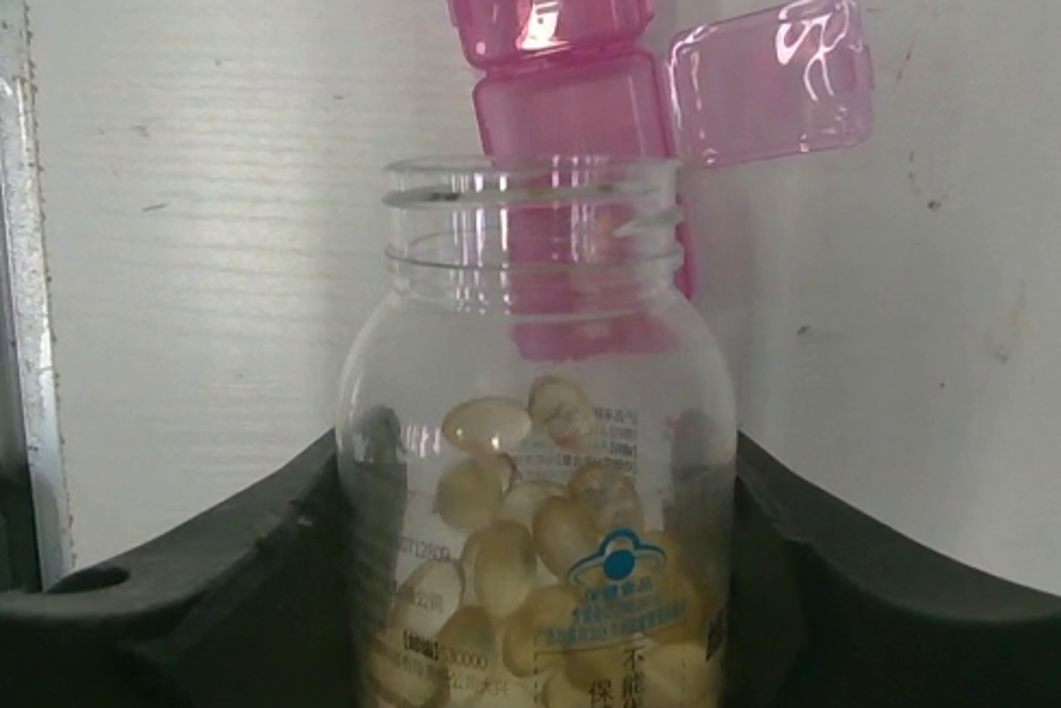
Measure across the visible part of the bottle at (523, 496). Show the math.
True size ≈ 4.6 cm
Edges: (349, 496), (730, 496)
Size in the image = 730 - 349 = 381 px
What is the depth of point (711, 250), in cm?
20.1
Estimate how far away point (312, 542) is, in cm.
9.5
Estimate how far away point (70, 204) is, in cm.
19.6
